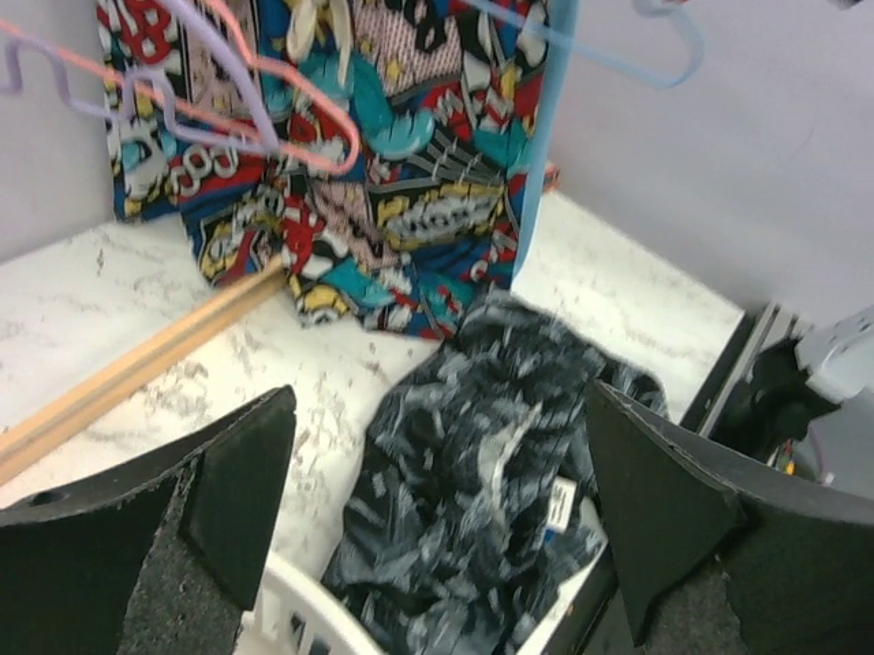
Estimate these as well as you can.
Query: Report the distance the cloth at (447, 565) lies ahead of the fingertips along the gripper's heading. Measure in centimetres. Leave out the unit.
Result: 5.5
Query: gripper to the white tag: go left or go right?
Result: right
Query: how much left or right till im lined up with the cloth at (447, 565)
Measure in centimetres. Leave out the unit. Positive means right.
Result: +0.4
